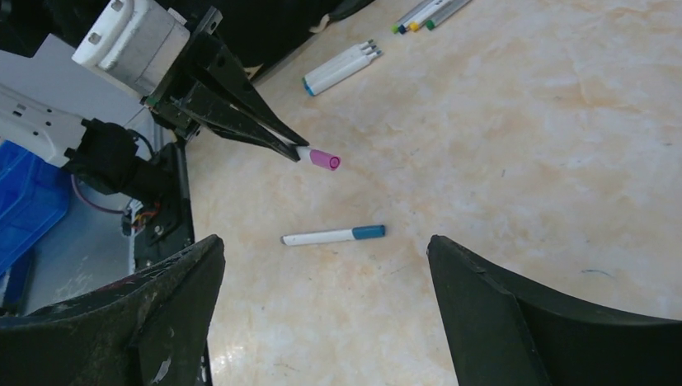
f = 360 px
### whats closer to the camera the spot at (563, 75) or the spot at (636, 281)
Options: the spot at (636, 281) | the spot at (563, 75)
the spot at (636, 281)

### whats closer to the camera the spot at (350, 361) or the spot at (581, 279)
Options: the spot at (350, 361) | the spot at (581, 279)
the spot at (581, 279)

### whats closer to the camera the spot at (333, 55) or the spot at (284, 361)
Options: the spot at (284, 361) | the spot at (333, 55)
the spot at (284, 361)

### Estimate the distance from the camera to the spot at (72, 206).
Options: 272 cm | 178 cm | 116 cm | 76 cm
76 cm

